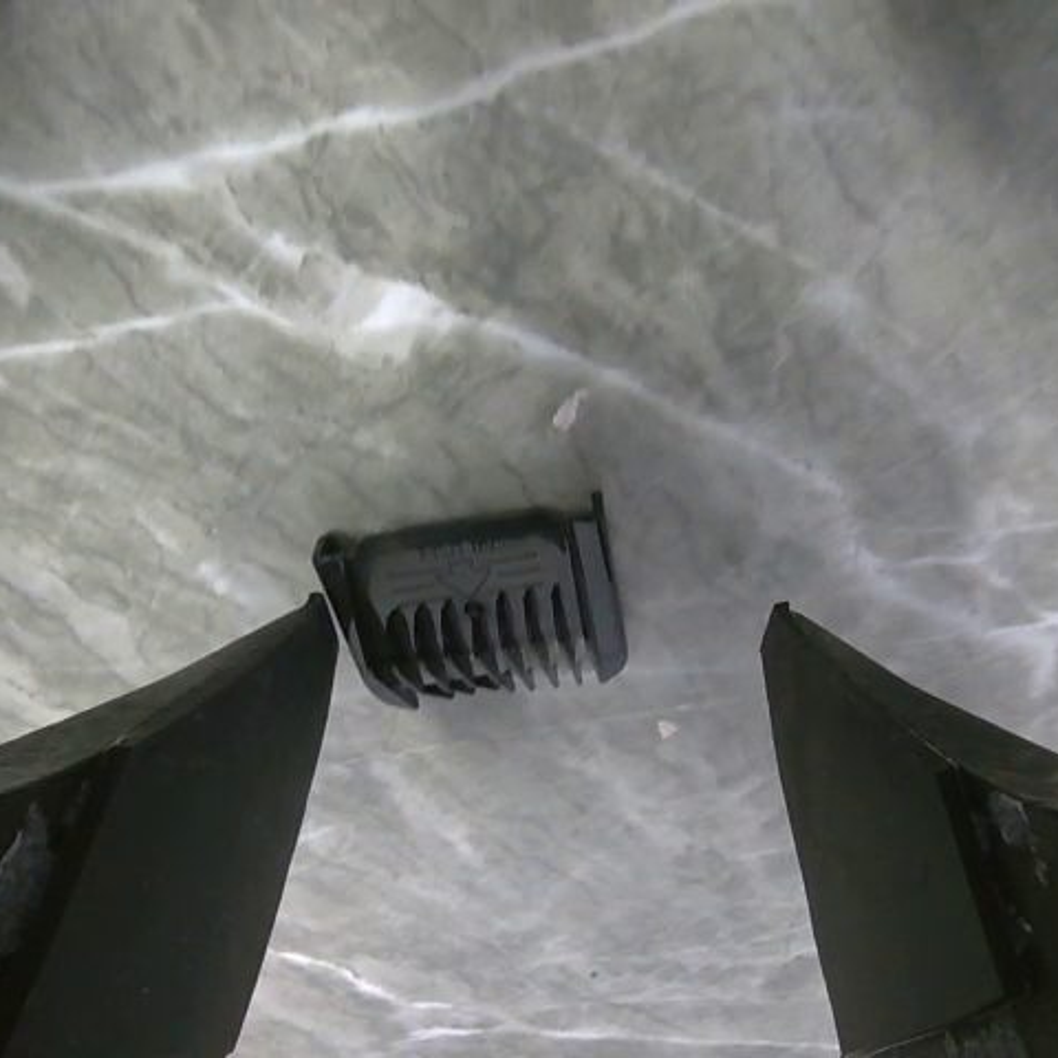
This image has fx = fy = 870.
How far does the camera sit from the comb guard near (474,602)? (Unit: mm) approx. 153mm
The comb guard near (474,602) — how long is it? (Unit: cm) approx. 4.9cm
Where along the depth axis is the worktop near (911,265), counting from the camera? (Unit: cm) approx. 12.9cm
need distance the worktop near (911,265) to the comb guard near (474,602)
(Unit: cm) approx. 8.9cm
